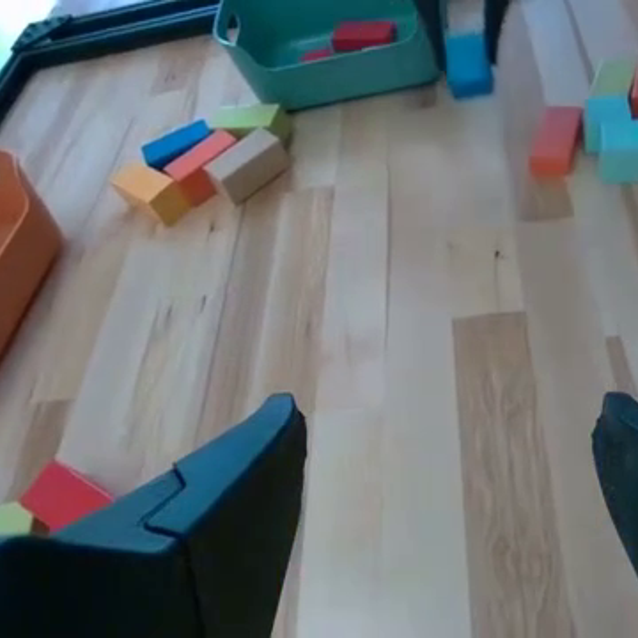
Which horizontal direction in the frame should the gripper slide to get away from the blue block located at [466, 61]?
left
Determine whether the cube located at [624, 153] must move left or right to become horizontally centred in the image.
left
